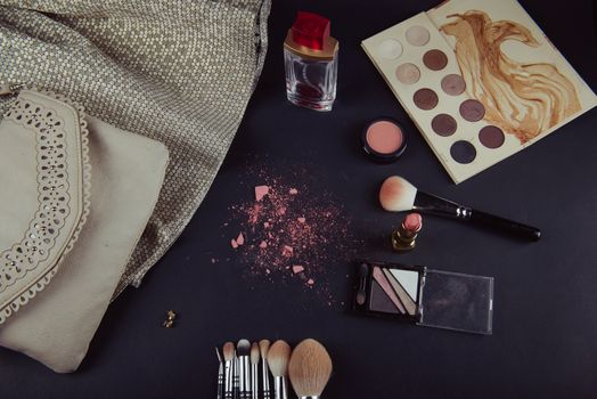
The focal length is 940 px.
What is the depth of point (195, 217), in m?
0.94
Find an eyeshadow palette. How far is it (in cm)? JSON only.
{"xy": [425, 296], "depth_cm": 90.3}
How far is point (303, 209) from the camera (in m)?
0.93
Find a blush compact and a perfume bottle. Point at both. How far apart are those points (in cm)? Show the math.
Blush compact: at (384, 140), depth: about 93.4 cm
Perfume bottle: at (311, 63), depth: about 91.6 cm
Offset across the image: about 10.4 cm
Depth offset = 93.4 - 91.6 = 1.8 cm
Straight-line distance = sqrt(offset across the image^2 + depth offset^2) = sqrt(10.4^2 + 1.8^2) = 10.6 cm
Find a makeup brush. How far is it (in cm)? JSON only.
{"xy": [446, 208], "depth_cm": 91.2}
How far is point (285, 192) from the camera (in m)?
0.94
